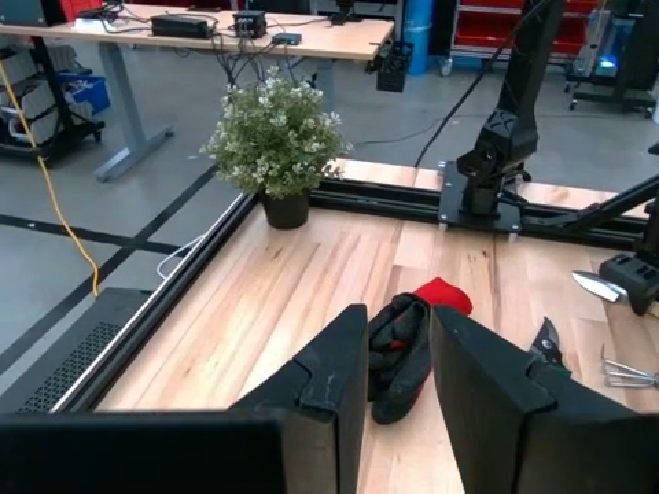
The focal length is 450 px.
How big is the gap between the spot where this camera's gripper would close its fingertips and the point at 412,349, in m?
0.35

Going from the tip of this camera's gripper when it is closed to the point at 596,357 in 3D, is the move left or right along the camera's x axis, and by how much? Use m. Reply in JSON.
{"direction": "right", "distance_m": 0.285}

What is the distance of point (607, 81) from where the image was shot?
11.559ft

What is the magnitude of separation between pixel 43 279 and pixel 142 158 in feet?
3.75

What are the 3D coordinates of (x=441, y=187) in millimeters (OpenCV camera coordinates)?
(200, -106, 779)

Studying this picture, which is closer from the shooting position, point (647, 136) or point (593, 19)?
point (647, 136)

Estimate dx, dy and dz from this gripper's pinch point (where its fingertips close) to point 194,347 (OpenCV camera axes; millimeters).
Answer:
(-170, 94, 404)

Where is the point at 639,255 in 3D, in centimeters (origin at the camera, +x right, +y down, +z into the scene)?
(36.1, 1.0, 49.0)

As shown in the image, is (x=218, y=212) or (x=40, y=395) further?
(x=218, y=212)

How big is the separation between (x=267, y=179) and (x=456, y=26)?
4094 millimetres

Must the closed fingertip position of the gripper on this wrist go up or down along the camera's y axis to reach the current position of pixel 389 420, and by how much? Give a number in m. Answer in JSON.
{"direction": "down", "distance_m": 0.144}

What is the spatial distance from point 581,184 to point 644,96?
5.297 ft

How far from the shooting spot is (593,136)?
3068mm

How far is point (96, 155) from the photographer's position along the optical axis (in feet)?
9.46

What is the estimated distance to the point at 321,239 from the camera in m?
0.68

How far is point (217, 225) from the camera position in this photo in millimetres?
681

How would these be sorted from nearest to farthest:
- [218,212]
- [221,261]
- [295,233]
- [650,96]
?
[221,261]
[295,233]
[218,212]
[650,96]

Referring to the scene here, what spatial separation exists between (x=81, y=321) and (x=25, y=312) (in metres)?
1.27

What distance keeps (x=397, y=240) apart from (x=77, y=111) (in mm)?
2944

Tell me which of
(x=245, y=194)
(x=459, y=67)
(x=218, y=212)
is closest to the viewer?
(x=245, y=194)

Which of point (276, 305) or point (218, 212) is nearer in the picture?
point (276, 305)

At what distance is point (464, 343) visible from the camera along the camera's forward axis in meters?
0.08

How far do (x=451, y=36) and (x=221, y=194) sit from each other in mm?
2798

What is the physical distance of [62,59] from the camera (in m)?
2.75

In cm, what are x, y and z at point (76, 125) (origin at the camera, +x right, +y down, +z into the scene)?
(-158.9, -76.5, 290.3)

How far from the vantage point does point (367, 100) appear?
3642mm

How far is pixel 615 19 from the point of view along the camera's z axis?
3.41m
